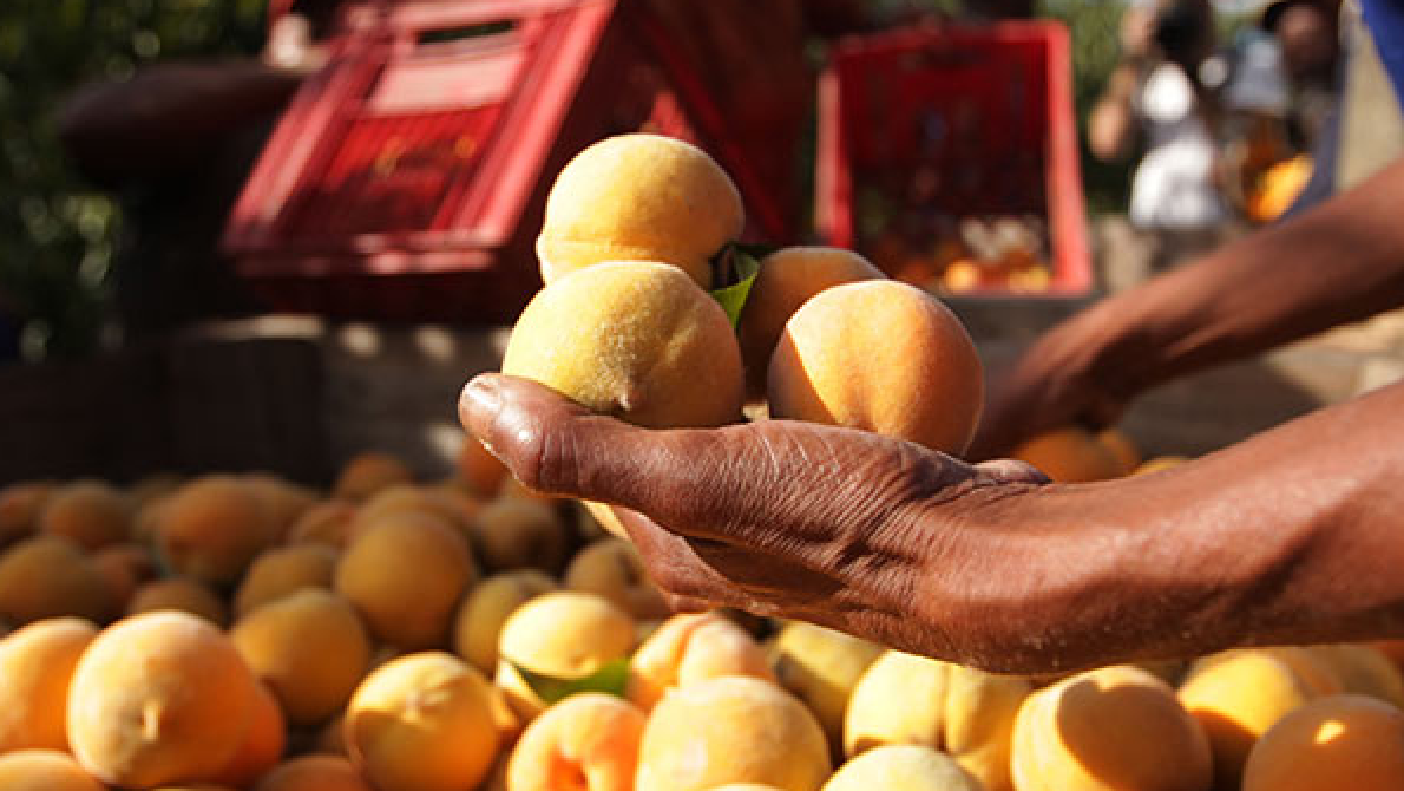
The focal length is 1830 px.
The distance between the camera and the red plastic crate at (461, 147) comes out to 1.60 m.
